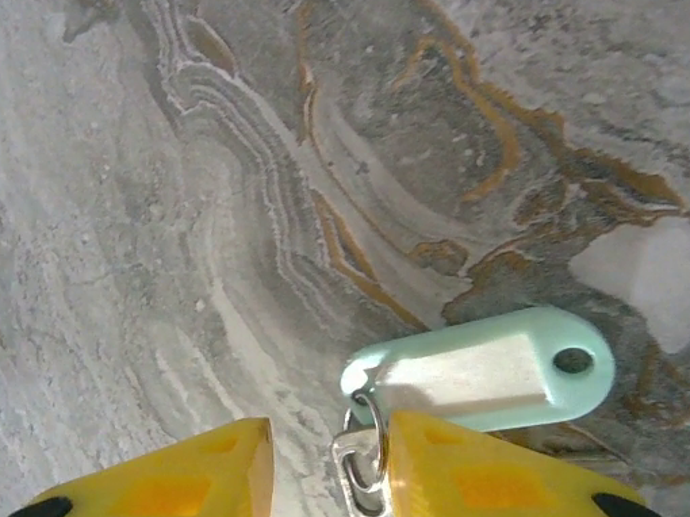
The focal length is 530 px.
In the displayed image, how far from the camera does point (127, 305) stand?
0.424 ft

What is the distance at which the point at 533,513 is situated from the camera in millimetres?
62

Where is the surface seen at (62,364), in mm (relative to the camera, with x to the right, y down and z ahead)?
(-77, 29, 141)

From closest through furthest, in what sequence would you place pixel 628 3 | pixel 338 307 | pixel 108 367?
pixel 628 3 → pixel 338 307 → pixel 108 367

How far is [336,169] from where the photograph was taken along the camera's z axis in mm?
104

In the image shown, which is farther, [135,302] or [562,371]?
[135,302]

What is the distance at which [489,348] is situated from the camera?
9.2 cm

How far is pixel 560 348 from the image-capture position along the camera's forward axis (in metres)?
0.09

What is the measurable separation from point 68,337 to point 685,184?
0.14 meters

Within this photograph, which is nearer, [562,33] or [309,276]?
[562,33]

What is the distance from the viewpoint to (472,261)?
0.10 meters

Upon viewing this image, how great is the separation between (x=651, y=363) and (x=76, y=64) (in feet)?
0.45

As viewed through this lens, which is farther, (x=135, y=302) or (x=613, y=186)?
(x=135, y=302)

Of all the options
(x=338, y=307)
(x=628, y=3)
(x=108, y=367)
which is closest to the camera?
(x=628, y=3)

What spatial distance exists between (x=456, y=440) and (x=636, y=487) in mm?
36

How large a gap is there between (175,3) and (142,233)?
0.05 metres

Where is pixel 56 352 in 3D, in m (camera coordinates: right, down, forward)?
(-0.079, 0.026, 0.141)

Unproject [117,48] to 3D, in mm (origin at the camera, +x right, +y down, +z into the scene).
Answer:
(-53, -49, 119)

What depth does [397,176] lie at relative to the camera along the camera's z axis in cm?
9.9

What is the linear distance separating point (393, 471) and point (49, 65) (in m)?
0.12

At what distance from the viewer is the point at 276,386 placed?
11.6cm

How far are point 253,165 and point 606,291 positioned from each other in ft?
0.23

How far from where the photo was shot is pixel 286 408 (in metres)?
0.12
